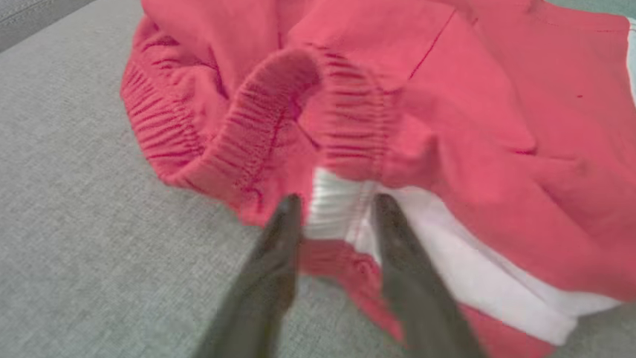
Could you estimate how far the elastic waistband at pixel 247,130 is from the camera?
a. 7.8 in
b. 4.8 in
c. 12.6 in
b
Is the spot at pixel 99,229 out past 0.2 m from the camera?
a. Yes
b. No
b
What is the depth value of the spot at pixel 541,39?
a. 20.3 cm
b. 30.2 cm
a
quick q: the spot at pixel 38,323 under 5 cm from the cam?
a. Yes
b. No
b
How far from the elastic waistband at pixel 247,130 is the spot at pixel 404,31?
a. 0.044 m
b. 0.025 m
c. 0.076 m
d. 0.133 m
c
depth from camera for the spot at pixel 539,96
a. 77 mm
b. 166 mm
b
